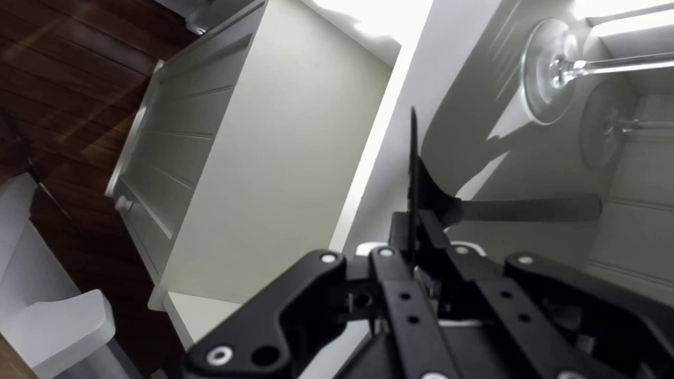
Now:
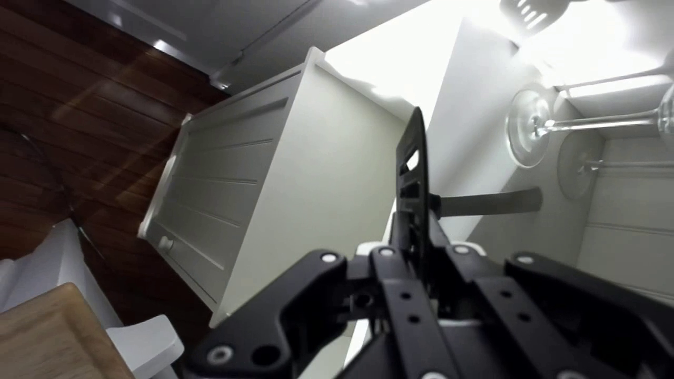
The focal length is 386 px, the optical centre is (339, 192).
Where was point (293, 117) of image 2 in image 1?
[256, 57]
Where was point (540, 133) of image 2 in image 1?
[565, 79]
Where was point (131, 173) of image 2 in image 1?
[98, 125]
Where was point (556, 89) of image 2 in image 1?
[588, 23]
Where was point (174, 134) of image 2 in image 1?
[145, 83]
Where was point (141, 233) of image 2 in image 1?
[108, 192]
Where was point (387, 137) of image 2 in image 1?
[371, 85]
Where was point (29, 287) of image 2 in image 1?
out of view
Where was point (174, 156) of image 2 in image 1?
[143, 107]
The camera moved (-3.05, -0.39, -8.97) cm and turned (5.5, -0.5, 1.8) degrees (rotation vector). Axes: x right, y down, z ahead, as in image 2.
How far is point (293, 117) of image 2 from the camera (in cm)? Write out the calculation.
Same point in image 1: (256, 57)
Lens distortion: small
With the camera's turn undone = (256, 57) rotated by (-5.5, 0.5, -1.8) degrees = (258, 100)
Shift in x = 258 - 293 = -35 px
Pixels from centre = 258 - 339 = -81 px
Depth = (focal length * move right - pixels from centre * move ahead) / shift = (386 * (-3.05) - (-81) * (-8.97)) / (-35) = (-1177.3 - 726.57) / (-35) = -1903.87 / (-35) = 54.4 cm
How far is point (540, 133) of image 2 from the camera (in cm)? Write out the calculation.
Same point in image 1: (565, 79)
Lens distortion: small
With the camera's turn undone = (565, 79) rotated by (-5.5, 0.5, -1.8) degrees = (561, 111)
Shift in y = 111 - 133 = -22 px
Pixels from centre = 111 - 192 = -81 px
Depth = (focal length * move down - pixels from centre * move ahead) / shift = (386 * (-0.39) - (-81) * (-8.97)) / (-22) = (-150.54 - 726.57) / (-22) = -877.11 / (-22) = 39.9 cm
